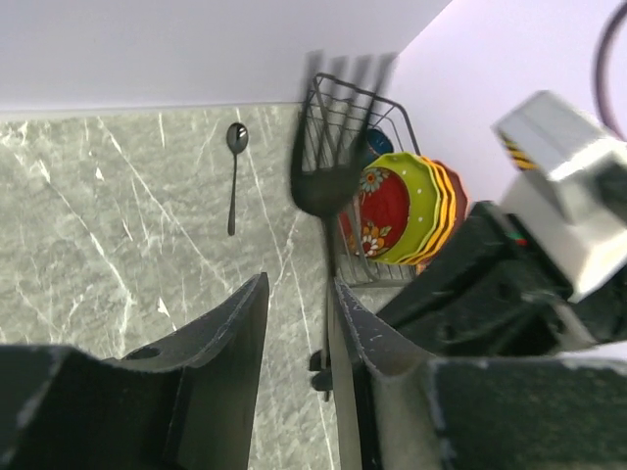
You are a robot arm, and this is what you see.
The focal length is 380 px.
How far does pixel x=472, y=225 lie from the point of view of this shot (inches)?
7.3 inches
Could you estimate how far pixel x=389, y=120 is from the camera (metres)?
0.906 metres
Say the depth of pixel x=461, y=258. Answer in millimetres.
185 millimetres
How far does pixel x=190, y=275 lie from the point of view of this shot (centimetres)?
51.7 centimetres
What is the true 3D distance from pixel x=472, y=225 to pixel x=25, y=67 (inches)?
19.7 inches
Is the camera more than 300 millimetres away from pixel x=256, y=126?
yes
